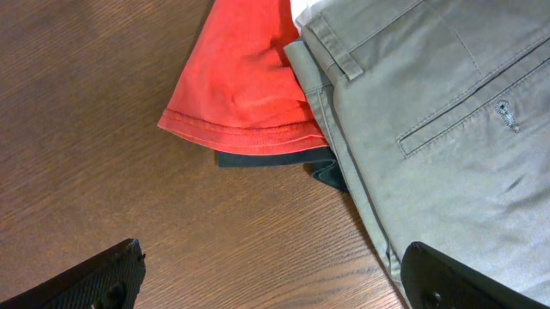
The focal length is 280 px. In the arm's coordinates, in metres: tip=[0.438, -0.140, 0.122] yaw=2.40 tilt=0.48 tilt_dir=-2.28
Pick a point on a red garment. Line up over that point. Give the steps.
Red garment: pixel (237, 111)
Going straight down, the gripper lands at: (276, 204)
Offset right in the picture ~ -0.029 m
Offset up in the picture ~ 0.073 m
Picture right, in the arm's axes = (cos(yaw), sin(yaw)) = (cos(2.40), sin(2.40)) = (-0.737, 0.675)
Picture up, in the arm's axes = (-sin(yaw), cos(yaw)) = (-0.675, -0.737)
Move = offset right * picture right + offset up * picture up = -0.029 * (-0.737, 0.675) + 0.073 * (-0.675, -0.737) = (-0.028, -0.073) m
New position = tip + move = (0.438, -0.140) + (-0.028, -0.073) = (0.410, -0.213) m
Length of the move = sqrt((-0.028)**2 + (-0.073)**2) = 0.078 m
Lined up to begin with (within 0.02 m)? 0.078 >= 0.02, so no
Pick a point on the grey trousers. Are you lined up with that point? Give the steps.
Grey trousers: pixel (423, 72)
Going straight down, the gripper lands at: (276, 204)
Offset right in the picture ~ 0.099 m
Offset up in the picture ~ 0.093 m
Picture right, in the arm's axes = (cos(yaw), sin(yaw)) = (cos(2.40), sin(2.40)) = (-0.737, 0.675)
Picture up, in the arm's axes = (-sin(yaw), cos(yaw)) = (-0.675, -0.737)
Move = offset right * picture right + offset up * picture up = 0.099 * (-0.737, 0.675) + 0.093 * (-0.675, -0.737) = (-0.136, -0.002) m
New position = tip + move = (0.438, -0.140) + (-0.136, -0.002) = (0.302, -0.142) m
Length of the move = sqrt((-0.136)**2 + (-0.002)**2) = 0.136 m
Lined up (within 0.02 m)? 0.136 >= 0.02, so no
